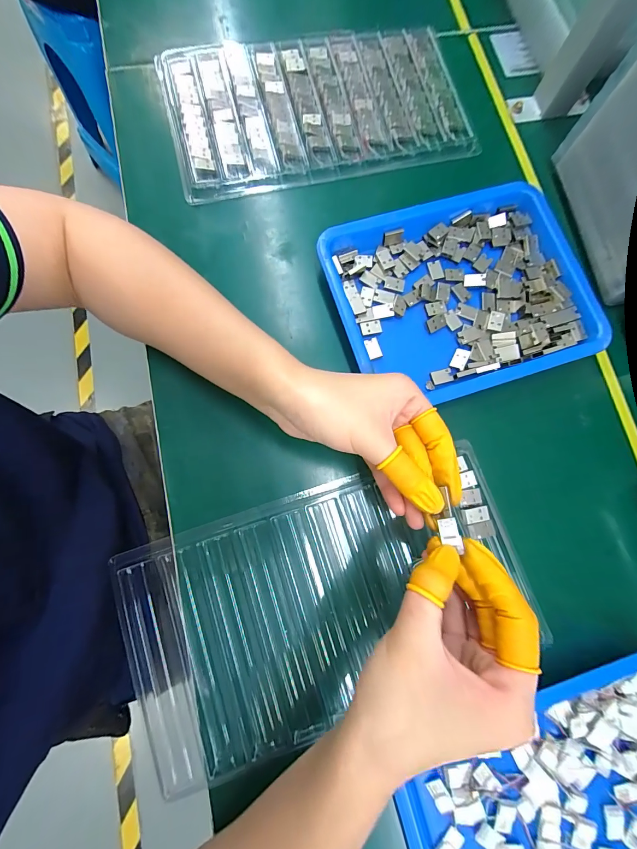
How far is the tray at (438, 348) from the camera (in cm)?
29.5
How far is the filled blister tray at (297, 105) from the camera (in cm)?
33.5
